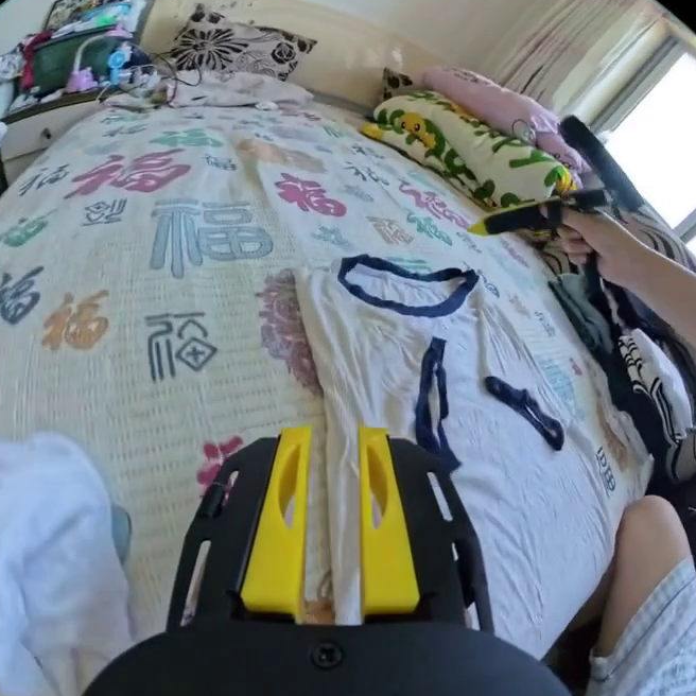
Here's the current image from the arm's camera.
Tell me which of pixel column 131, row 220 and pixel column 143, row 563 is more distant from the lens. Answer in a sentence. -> I'd go with pixel column 131, row 220.
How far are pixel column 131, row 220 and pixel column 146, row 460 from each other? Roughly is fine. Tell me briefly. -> ~428 millimetres
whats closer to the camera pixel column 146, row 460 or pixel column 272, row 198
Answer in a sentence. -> The closer one is pixel column 146, row 460.
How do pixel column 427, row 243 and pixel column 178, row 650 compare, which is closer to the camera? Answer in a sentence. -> Pretty sure it's pixel column 178, row 650.
